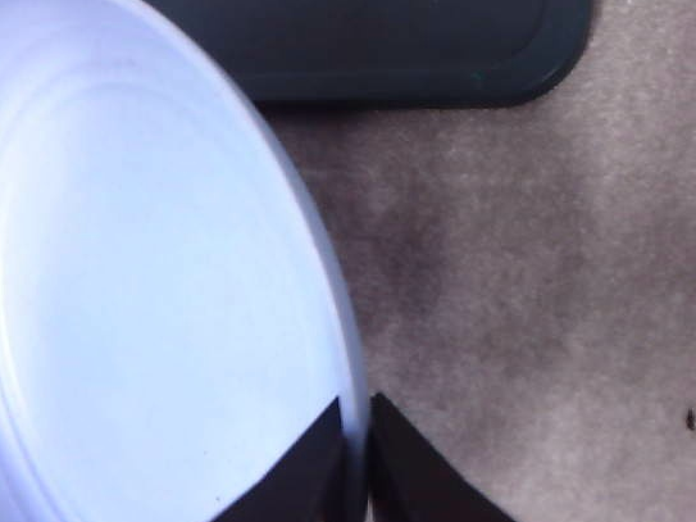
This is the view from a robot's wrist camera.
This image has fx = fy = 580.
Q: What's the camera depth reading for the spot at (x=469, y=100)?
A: Approximately 19 centimetres.
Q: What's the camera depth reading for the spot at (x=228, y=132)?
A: Approximately 13 centimetres.
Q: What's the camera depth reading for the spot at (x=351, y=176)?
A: Approximately 21 centimetres.
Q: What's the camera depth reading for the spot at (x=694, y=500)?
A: Approximately 15 centimetres.
